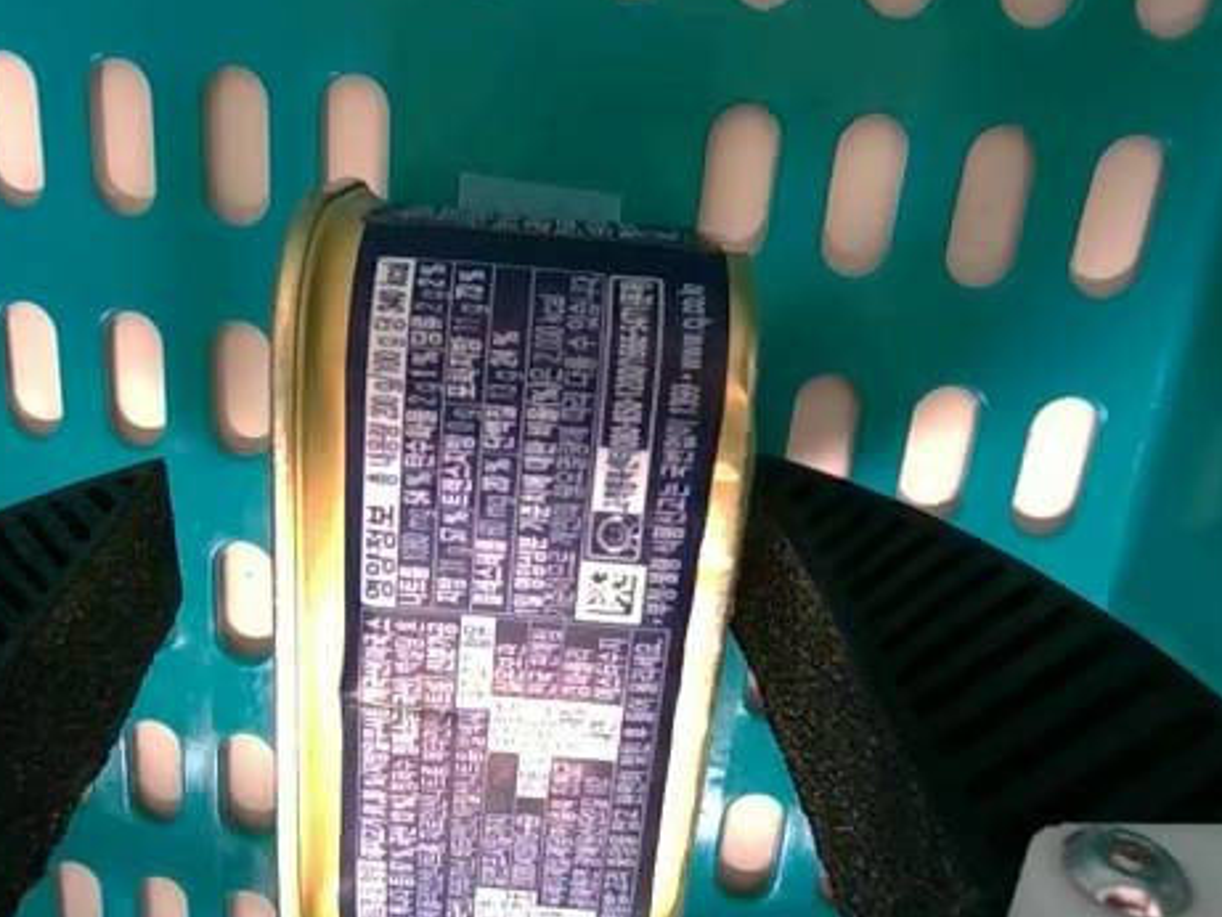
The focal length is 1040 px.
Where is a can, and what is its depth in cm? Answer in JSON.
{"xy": [528, 605], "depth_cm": 11.8}
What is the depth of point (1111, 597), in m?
0.168
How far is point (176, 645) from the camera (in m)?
0.186
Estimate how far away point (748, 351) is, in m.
0.112
